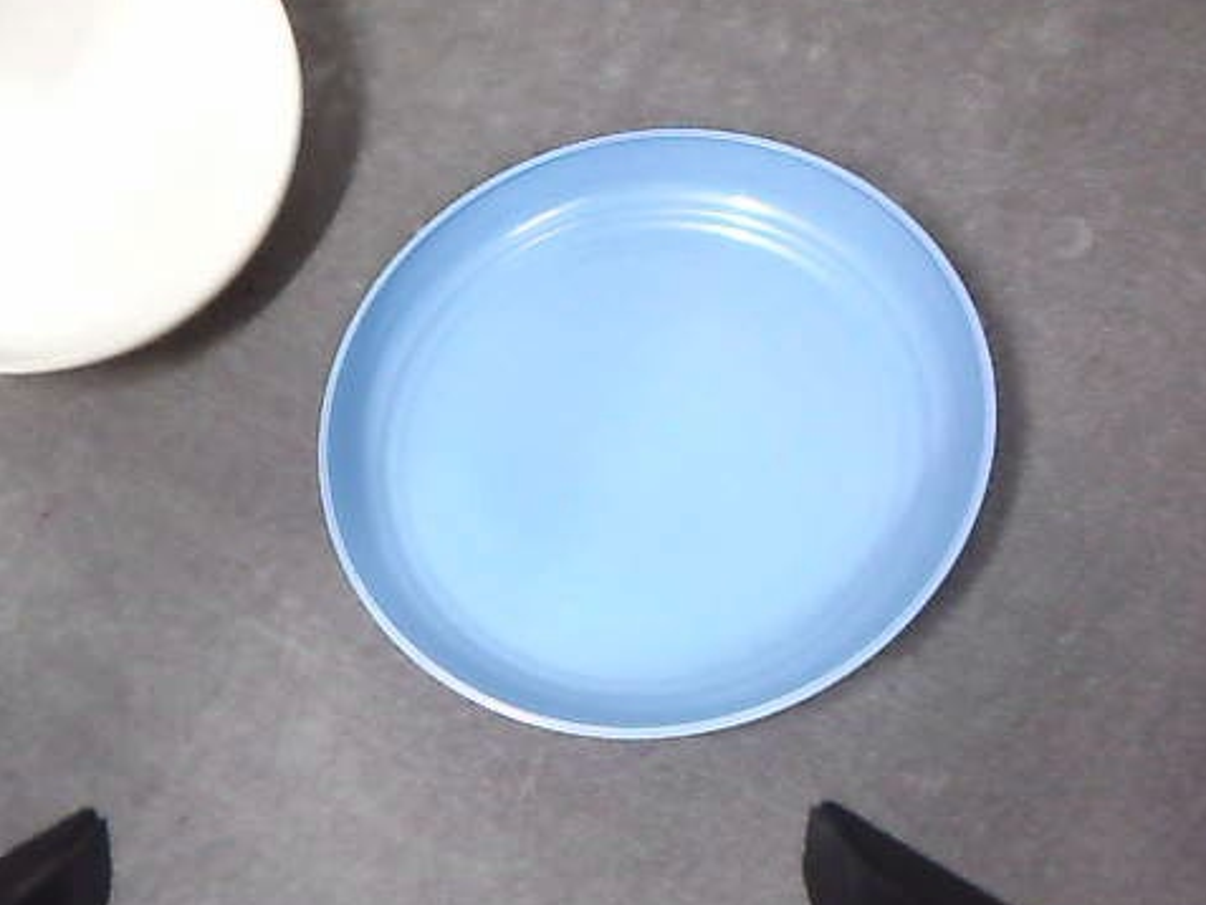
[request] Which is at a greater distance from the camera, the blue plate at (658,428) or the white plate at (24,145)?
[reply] the white plate
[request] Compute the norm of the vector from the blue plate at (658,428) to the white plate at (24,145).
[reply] 28.1 cm
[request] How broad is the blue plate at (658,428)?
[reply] 19.9 cm
